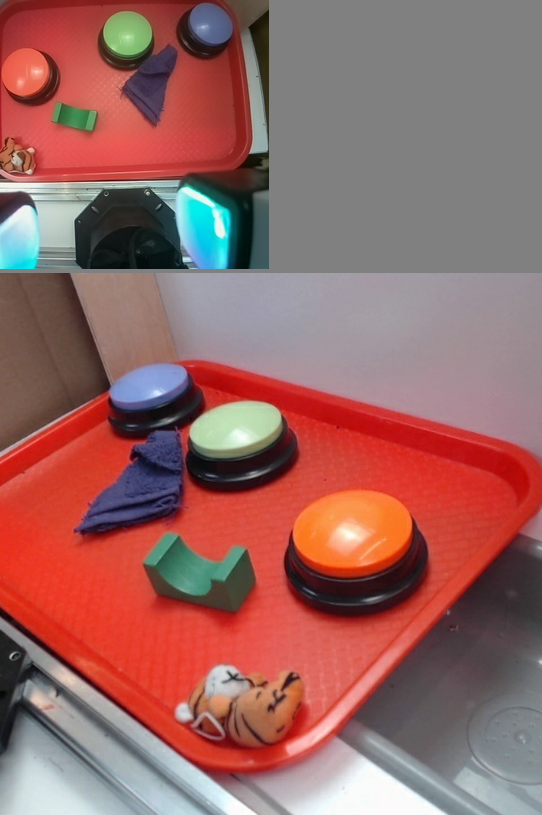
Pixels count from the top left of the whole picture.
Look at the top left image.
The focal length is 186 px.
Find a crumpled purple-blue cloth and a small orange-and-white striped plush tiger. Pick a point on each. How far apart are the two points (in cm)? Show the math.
Crumpled purple-blue cloth: at (154, 84), depth ≈ 27.8 cm
Small orange-and-white striped plush tiger: at (13, 157), depth ≈ 25.9 cm
Difference in the image plane ≈ 23.2 cm
Depth difference = 27.8 − 25.9 = 1.9 cm
Distance = √(difference in the image plane² + depth difference²) = √(23.2² + 1.9²) = 23.3 cm
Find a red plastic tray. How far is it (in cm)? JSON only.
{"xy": [208, 140], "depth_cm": 29.0}
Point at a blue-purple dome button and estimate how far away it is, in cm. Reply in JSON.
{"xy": [209, 26], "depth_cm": 26.6}
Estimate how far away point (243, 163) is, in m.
0.292
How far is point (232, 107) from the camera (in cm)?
29.3
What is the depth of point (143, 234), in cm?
19.7
